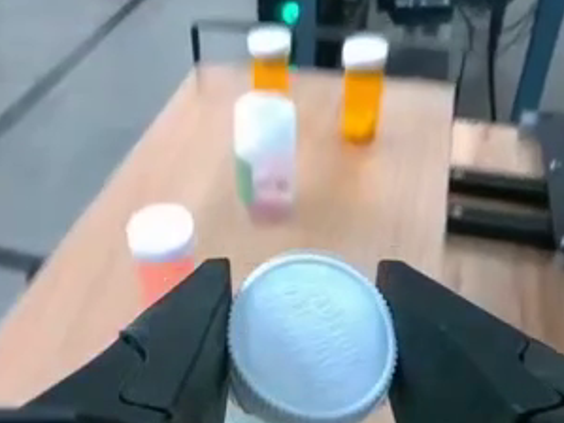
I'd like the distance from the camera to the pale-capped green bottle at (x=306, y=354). 0.089 m
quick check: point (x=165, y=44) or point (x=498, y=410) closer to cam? Point (x=498, y=410)
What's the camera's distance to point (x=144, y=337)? 0.074 m
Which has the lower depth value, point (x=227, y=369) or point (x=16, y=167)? Point (x=227, y=369)
